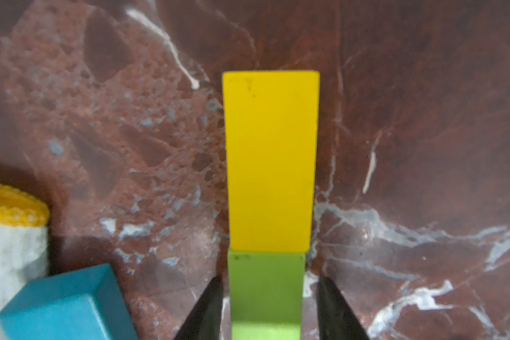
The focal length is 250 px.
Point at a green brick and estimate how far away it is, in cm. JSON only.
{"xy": [266, 277], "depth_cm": 7.9}
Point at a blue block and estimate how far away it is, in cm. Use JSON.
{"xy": [66, 322], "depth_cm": 8.4}
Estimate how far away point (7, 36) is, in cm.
7.3
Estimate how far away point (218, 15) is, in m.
0.070
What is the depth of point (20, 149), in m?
0.083
